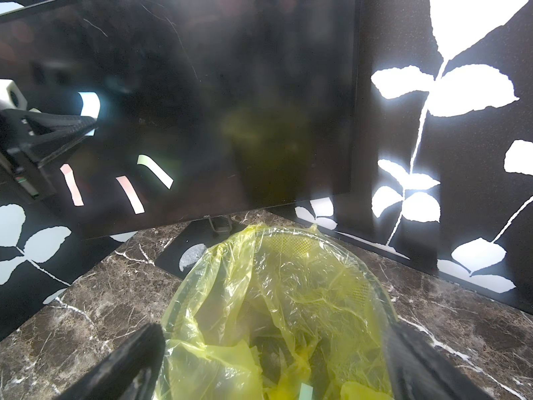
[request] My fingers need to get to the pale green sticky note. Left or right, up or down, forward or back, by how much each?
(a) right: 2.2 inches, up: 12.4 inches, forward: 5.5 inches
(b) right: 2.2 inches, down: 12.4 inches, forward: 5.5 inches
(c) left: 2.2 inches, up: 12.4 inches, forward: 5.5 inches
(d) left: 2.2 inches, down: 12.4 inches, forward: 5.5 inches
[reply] b
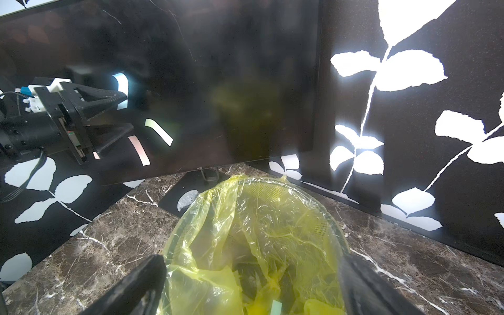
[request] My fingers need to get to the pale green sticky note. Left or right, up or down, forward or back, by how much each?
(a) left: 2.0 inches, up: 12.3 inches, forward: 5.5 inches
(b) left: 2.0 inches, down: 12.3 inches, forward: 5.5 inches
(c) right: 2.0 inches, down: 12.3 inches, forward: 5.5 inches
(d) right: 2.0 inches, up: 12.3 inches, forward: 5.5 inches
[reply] c
